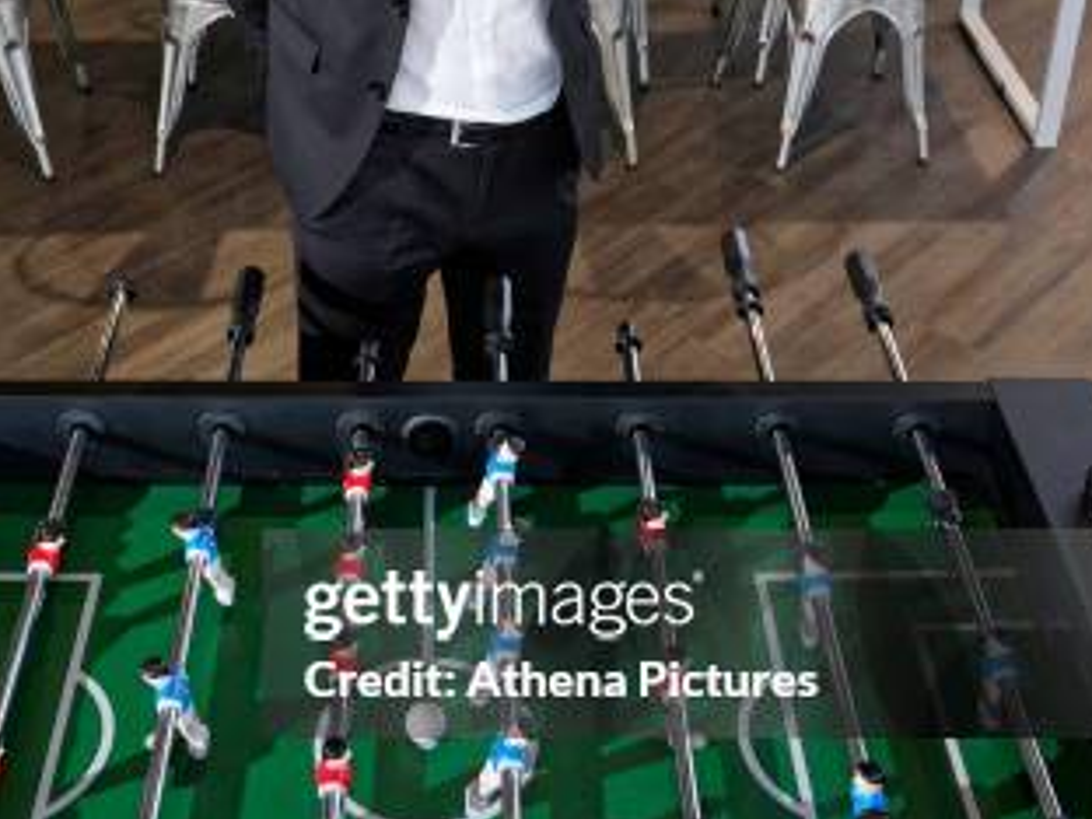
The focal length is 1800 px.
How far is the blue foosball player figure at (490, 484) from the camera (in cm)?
184.2
